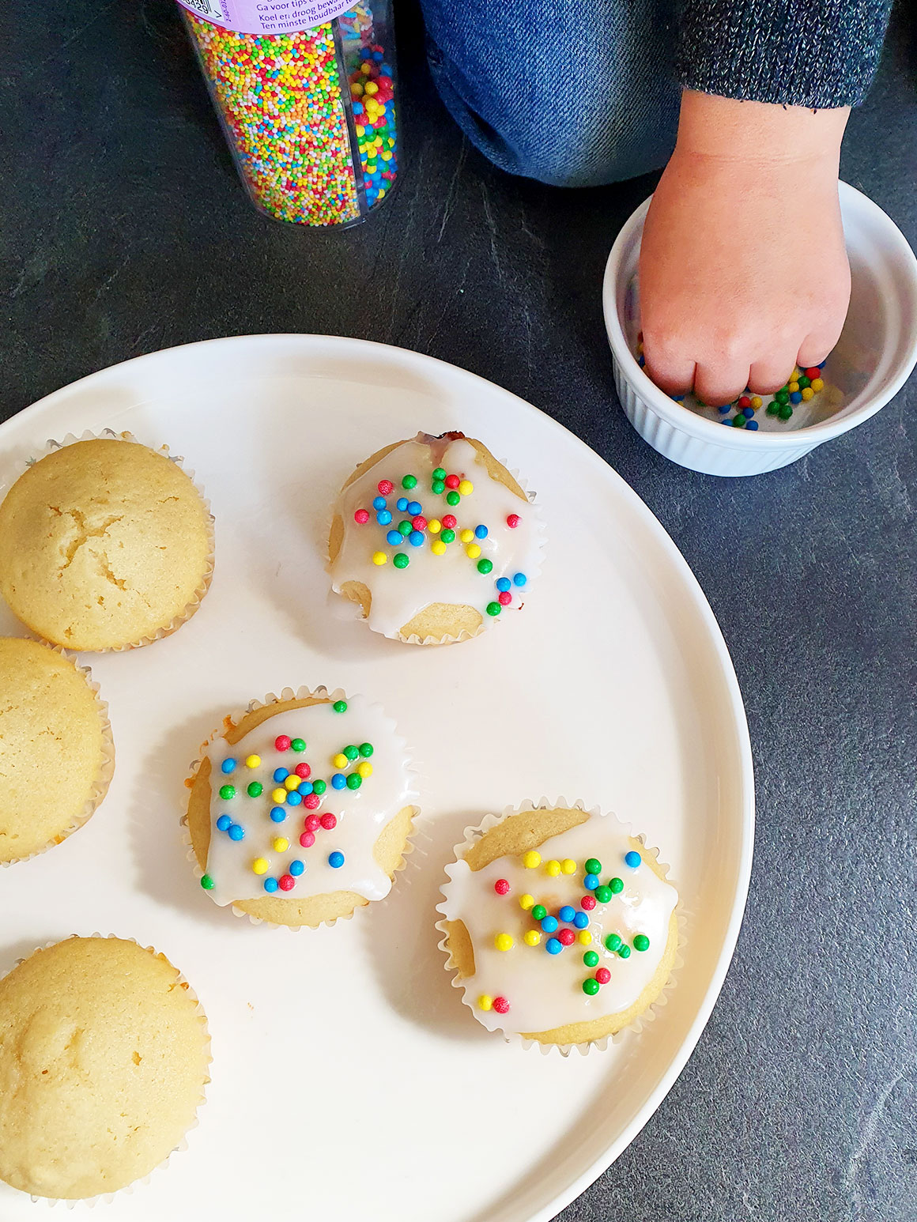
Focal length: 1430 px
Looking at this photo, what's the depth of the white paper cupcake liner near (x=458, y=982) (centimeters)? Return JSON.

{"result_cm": 37.0}

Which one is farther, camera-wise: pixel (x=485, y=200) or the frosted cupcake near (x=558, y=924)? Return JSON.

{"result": "pixel (x=485, y=200)"}

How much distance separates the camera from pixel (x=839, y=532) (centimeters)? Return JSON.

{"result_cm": 44.3}

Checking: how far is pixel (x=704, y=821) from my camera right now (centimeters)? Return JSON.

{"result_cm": 39.5}

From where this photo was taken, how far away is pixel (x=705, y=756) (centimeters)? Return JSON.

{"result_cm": 39.9}

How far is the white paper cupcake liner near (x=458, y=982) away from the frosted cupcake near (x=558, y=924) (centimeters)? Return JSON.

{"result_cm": 3.3}

